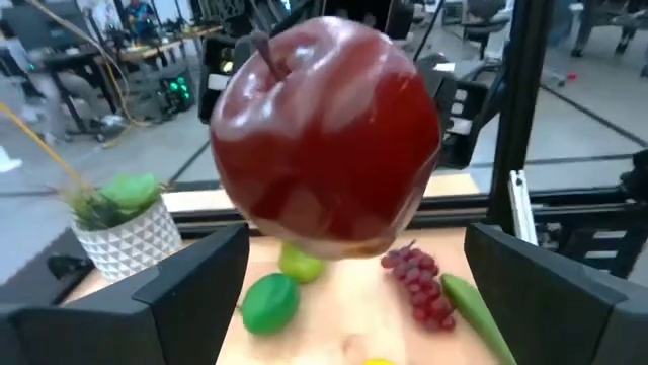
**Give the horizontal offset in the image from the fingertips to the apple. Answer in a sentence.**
Taken left-right from the claw, the apple is located 0.4 inches to the left.

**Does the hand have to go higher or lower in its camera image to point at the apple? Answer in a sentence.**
For pointing at the apple, the required shift in the wrist image is up.

